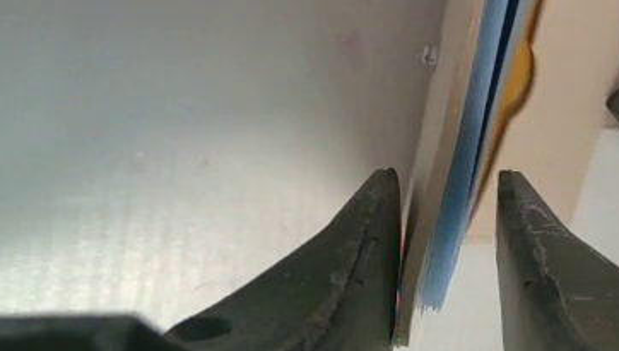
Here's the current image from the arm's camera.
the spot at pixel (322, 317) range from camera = 8.1 cm
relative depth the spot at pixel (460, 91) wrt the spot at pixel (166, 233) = -3.4 cm
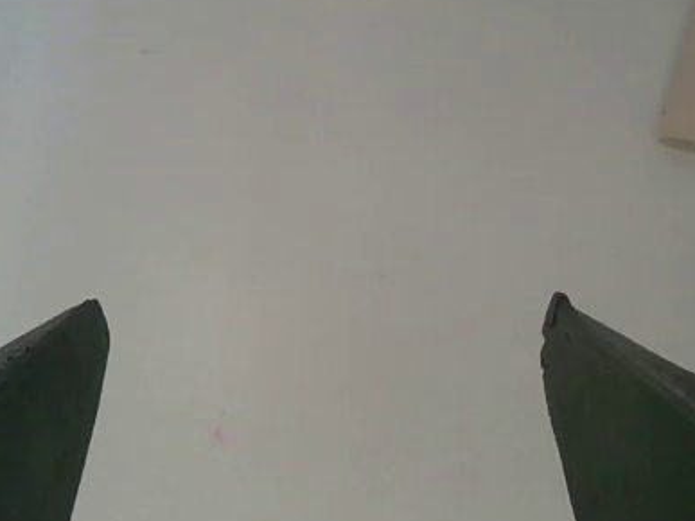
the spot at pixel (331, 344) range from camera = 42.8 cm
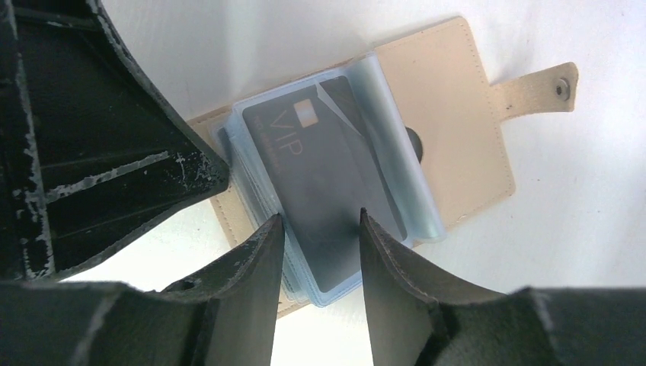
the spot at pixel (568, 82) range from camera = 14.7 cm
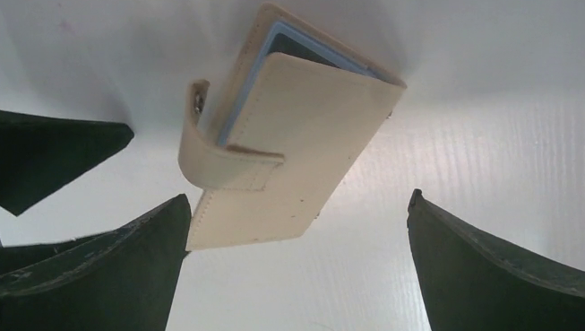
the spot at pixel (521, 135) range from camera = 17.7 cm
